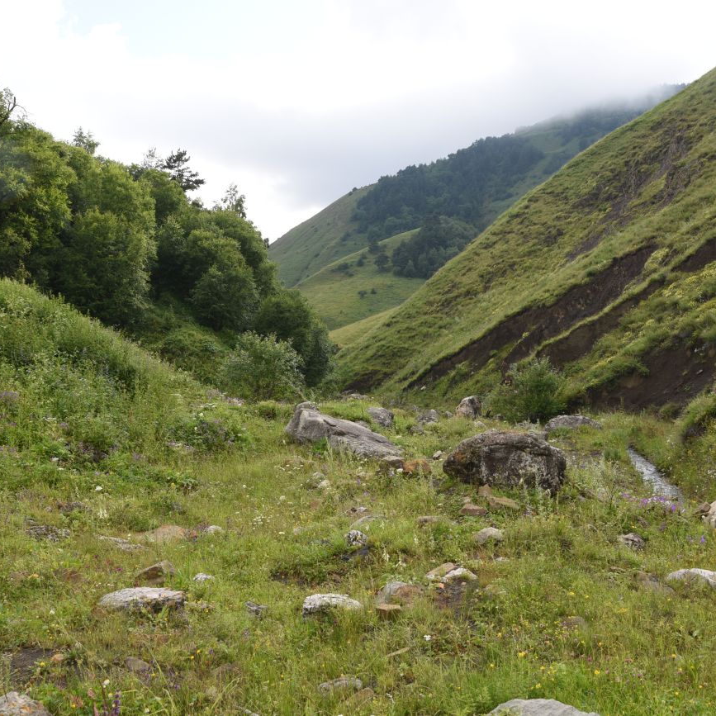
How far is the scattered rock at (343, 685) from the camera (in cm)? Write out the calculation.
Edges: (318, 686), (363, 683)
Actual size ≈ 36.8 cm
Size in pixels = √((363 - 318)² + (686 - 683)²) = 45 px
Focal length ≈ 540 px
Distance from the camera = focal length · actual size / size in pixels = 540 · 36.8 / 45 = 441.6 cm
